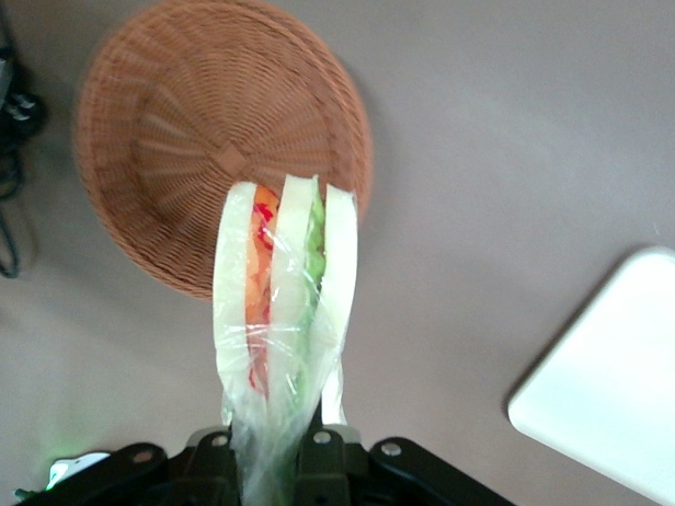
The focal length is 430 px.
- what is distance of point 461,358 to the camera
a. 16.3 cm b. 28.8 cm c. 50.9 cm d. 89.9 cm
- c
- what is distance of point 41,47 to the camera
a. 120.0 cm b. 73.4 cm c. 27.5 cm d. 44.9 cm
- d
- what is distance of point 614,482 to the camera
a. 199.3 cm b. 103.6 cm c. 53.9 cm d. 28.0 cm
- c
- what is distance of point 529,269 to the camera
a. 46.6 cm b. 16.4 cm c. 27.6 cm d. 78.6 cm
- a
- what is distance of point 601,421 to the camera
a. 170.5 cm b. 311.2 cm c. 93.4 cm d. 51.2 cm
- d
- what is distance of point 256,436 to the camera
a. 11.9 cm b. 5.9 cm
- a
